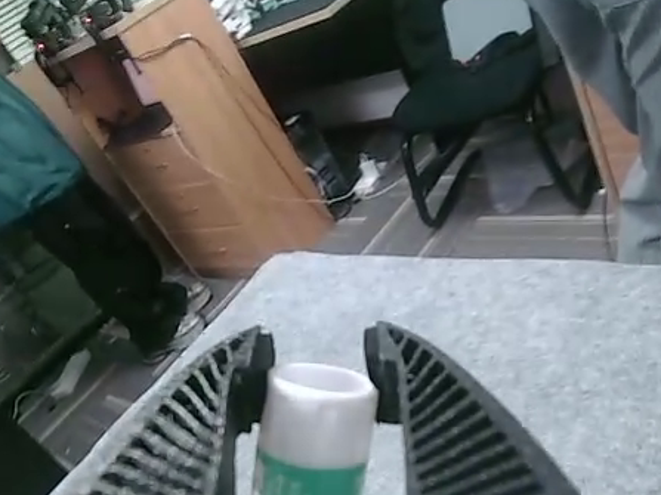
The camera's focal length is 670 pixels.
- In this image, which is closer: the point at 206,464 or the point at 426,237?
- the point at 206,464
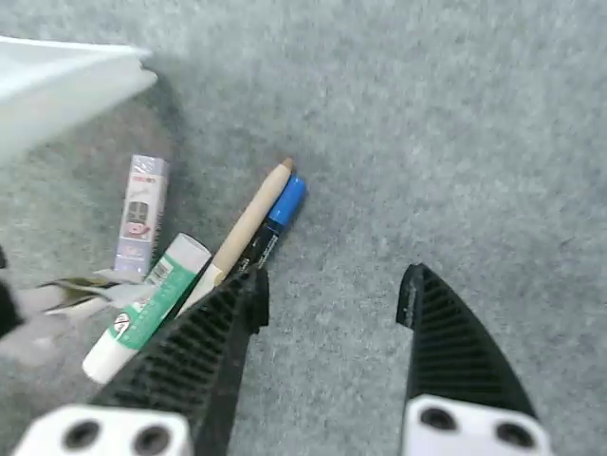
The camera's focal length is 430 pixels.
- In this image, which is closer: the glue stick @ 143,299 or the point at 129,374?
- the point at 129,374
